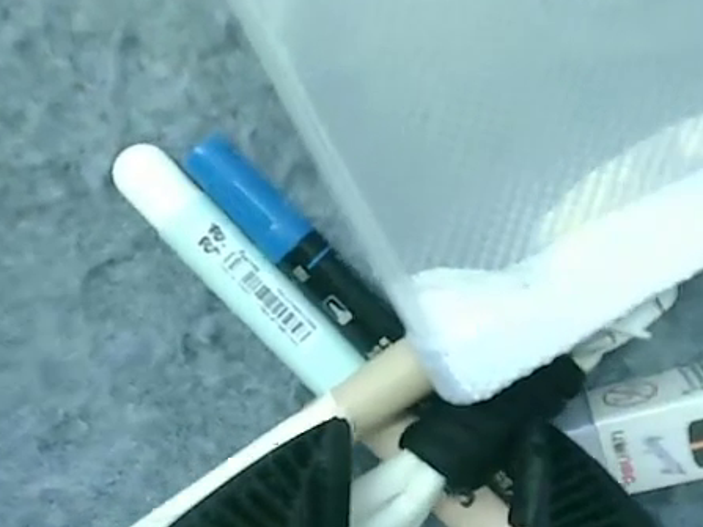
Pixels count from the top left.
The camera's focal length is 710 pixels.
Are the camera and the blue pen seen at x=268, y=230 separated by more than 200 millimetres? no
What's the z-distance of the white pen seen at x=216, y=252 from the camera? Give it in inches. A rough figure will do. It's 5 inches away.
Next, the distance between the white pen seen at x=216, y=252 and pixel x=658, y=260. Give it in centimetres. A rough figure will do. Around 8 centimetres, point to point.
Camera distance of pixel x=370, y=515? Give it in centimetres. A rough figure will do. 12 centimetres.
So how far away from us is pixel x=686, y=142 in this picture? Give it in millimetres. About 122 millimetres from the camera.
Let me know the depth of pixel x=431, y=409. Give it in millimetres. Maybe 127 millimetres.
